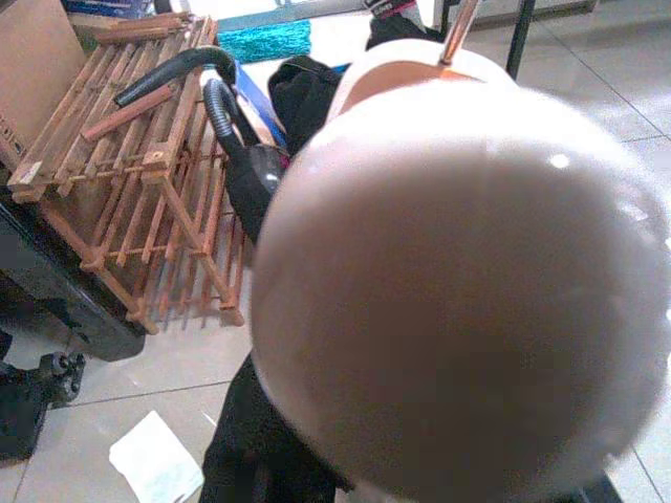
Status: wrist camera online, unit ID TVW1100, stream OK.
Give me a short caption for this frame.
Large rounded object close to the camera, tiled floor behind
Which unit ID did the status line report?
It reported unit ID TVW1100.
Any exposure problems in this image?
Yes, the bright areas near the top and right look washed out.
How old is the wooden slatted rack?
Can't tell its age from a photo.
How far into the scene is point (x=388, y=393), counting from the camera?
about 6.6cm
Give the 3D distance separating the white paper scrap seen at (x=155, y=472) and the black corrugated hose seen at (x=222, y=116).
about 66.6cm
